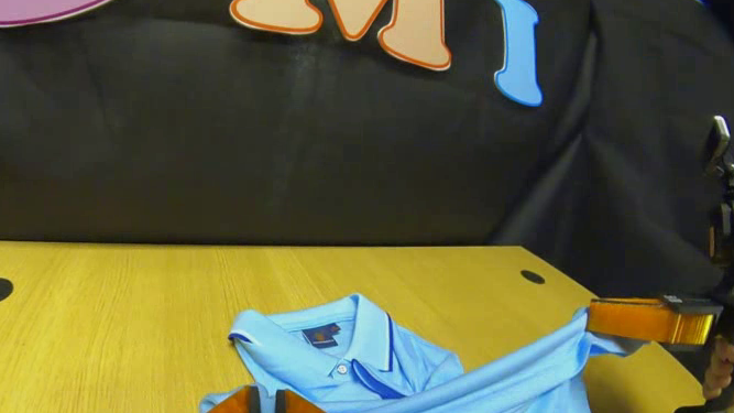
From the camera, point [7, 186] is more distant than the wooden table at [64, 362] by 9.1 centimetres.
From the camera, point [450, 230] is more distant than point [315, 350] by 36.8 centimetres.
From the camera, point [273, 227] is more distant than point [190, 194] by 7.1 centimetres.
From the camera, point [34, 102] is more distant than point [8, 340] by 9.4 centimetres.
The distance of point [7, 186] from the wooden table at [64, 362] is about 28.6 centimetres.
